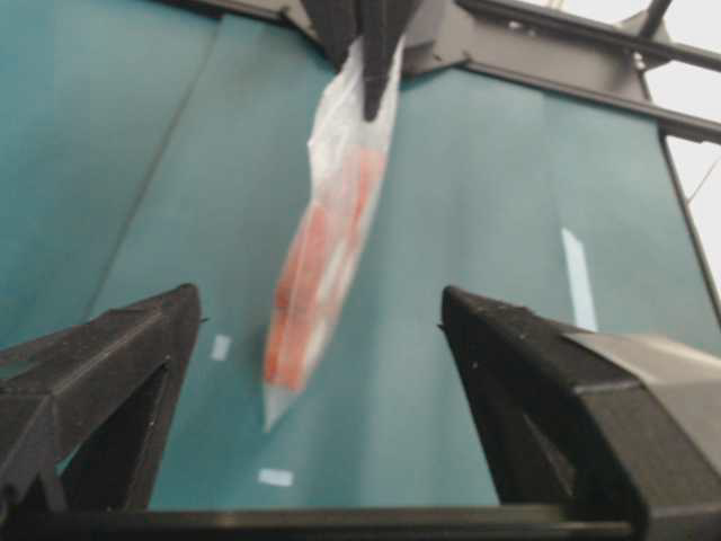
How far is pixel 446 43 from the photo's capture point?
2.345 feet

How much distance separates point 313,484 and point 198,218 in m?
0.202

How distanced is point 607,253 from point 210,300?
1.019 ft

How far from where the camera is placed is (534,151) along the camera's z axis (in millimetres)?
635

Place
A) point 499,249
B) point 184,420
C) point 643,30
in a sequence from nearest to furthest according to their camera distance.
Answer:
point 184,420 < point 499,249 < point 643,30

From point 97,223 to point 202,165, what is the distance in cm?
9.4

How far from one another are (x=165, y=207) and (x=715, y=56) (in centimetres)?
69.8

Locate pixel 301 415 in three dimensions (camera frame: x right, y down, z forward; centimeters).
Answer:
(-2.6, 8.5, 40.6)

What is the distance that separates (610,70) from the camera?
785 mm

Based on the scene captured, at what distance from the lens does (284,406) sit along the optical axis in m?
0.402

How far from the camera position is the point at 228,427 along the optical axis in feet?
1.286

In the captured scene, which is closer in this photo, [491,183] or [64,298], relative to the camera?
[64,298]

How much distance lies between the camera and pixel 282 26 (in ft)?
2.278

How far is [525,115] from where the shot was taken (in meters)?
0.673

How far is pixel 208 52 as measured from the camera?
0.641 m

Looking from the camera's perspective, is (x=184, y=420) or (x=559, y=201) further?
(x=559, y=201)

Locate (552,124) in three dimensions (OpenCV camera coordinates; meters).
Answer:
(0.193, -0.133, 0.675)

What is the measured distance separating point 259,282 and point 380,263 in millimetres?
88

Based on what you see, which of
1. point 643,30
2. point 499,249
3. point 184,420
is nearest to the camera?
point 184,420

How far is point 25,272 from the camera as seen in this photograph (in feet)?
1.408

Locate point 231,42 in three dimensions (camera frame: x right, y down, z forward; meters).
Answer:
(-0.106, -0.204, 0.654)

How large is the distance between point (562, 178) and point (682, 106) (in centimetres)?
24.6
